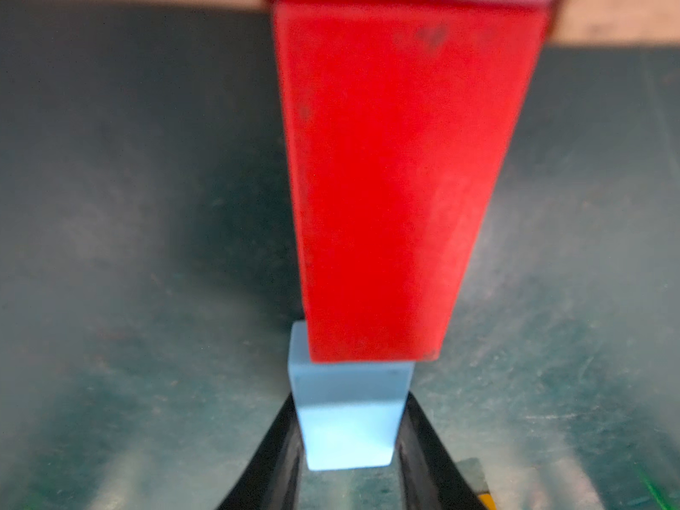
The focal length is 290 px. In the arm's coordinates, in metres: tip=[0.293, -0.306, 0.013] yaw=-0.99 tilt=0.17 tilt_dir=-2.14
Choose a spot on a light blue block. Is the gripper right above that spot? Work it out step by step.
Light blue block: pixel (347, 424)
Going straight down, the gripper lands at: (352, 410)
Offset right in the image ≈ -0.002 m
Offset up in the image ≈ 0.012 m (measured parallel to the ground, though from here the point appears below the landing spot)
Image right, in the arm's axes = (cos(yaw), sin(yaw)) = (cos(-0.99), sin(-0.99)) = (0.549, -0.836)
Image up, in the arm's axes = (-sin(yaw), cos(yaw)) = (0.836, 0.549)
Move = offset right × image right + offset up × image up = -0.002 × (0.549, -0.836) + 0.012 × (0.836, 0.549) = (0.009, 0.008) m
Goal = tip + move = (0.293, -0.306) + (0.009, 0.008) = (0.302, -0.298) m
Distance to move = √(0.009² + 0.008²) = 0.012 m
Lined up (within 0.02 m)? 0.012 < 0.02, so yes
